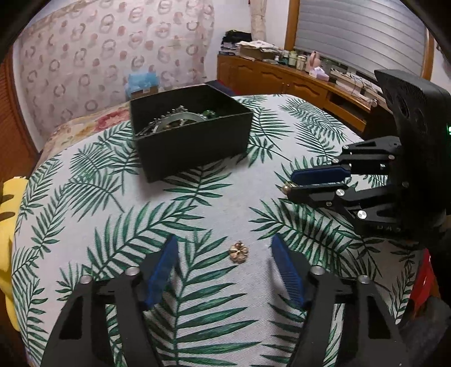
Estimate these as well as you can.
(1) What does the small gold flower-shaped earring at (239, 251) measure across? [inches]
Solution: 0.6 inches
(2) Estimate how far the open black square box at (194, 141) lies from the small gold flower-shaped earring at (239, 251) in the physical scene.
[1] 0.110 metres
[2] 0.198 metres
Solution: 1
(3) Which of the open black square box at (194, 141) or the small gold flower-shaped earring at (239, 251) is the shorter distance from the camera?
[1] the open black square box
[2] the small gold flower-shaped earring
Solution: 2
